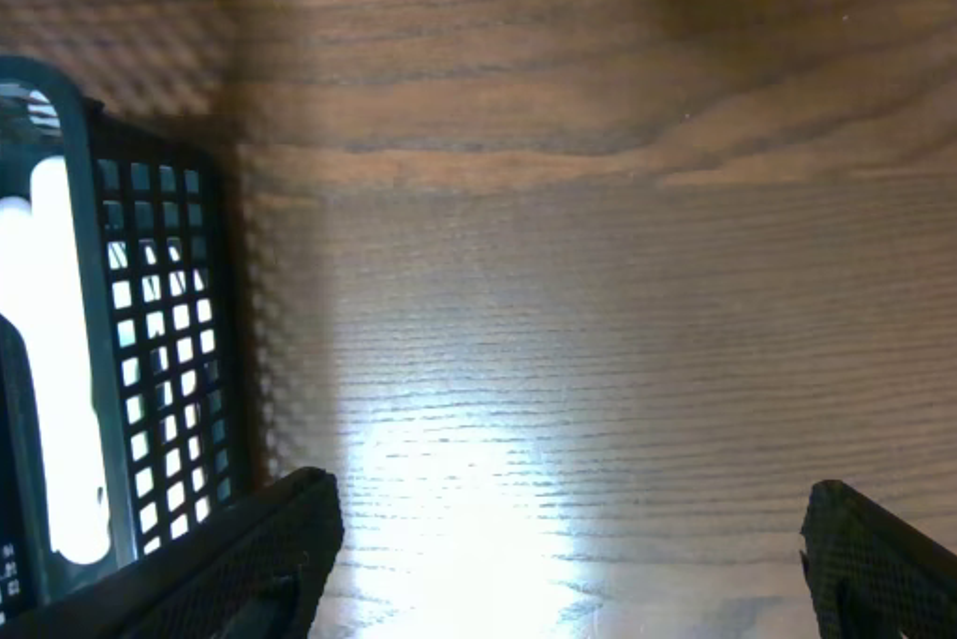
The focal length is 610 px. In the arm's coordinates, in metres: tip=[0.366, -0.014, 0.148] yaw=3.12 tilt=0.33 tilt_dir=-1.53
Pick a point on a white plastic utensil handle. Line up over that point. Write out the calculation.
White plastic utensil handle: at (25, 252)
Going straight down, the gripper lands at: (576, 344)
Error right in the picture ≈ -0.223 m
Error up in the picture ≈ 0.037 m
Picture right, in the arm's axes = (cos(yaw), sin(yaw)) = (cos(3.12), sin(3.12)) = (-1.000, 0.022)
Picture up, in the arm's axes = (-sin(yaw), cos(yaw)) = (-0.022, -1.000)
Move = error right × picture right + error up × picture up = -0.223 × (-1.000, 0.022) + 0.037 × (-0.022, -1.000) = (0.222, -0.042) m
Goal = tip + move = (0.366, -0.014) + (0.222, -0.042) = (0.588, -0.056) m
Length of the move = √(0.222² + (-0.042)²) = 0.226 m
Lined up before the move (within 0.02 m)? 0.226 ≥ 0.02, so no
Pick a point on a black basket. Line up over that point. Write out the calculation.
Black basket: at (147, 208)
Going straight down, the gripper lands at: (576, 344)
Error right in the picture ≈ -0.139 m
Error up in the picture ≈ 0.053 m
Picture right, in the arm's axes = (cos(yaw), sin(yaw)) = (cos(3.12), sin(3.12)) = (-1.000, 0.022)
Picture up, in the arm's axes = (-sin(yaw), cos(yaw)) = (-0.022, -1.000)
Move = error right × picture right + error up × picture up = -0.139 × (-1.000, 0.022) + 0.053 × (-0.022, -1.000) = (0.138, -0.056) m
Goal = tip + move = (0.366, -0.014) + (0.138, -0.056) = (0.504, -0.070) m
Length of the move = √(0.138² + (-0.056)²) = 0.149 m
Lined up before the move (within 0.02 m)? 0.149 ≥ 0.02, so no
